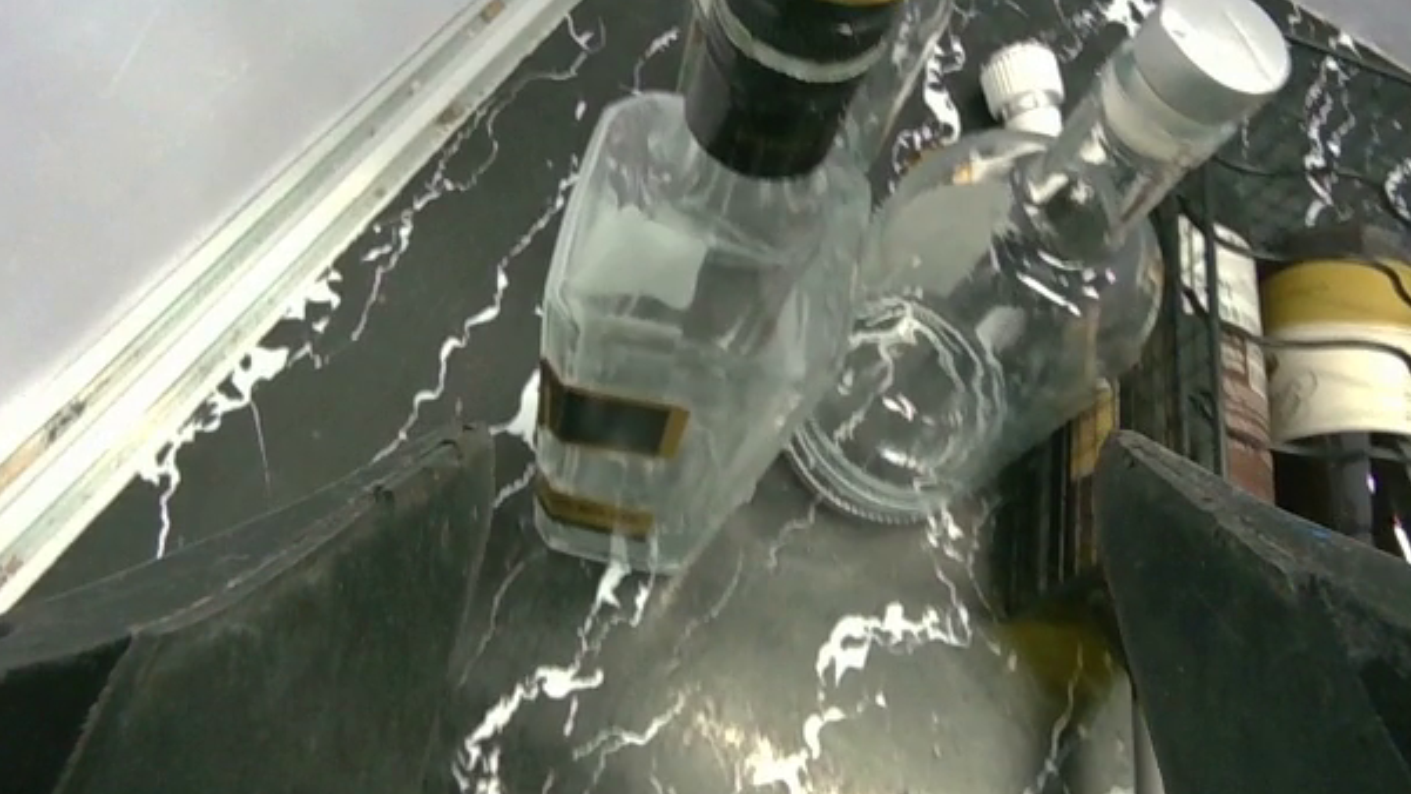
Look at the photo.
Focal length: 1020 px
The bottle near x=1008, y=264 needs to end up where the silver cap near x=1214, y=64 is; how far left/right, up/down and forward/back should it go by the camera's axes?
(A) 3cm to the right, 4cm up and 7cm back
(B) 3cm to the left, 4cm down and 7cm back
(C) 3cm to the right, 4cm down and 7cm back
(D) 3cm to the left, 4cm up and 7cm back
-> (A) 3cm to the right, 4cm up and 7cm back
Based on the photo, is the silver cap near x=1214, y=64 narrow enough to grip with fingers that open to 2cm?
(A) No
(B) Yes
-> (A) No
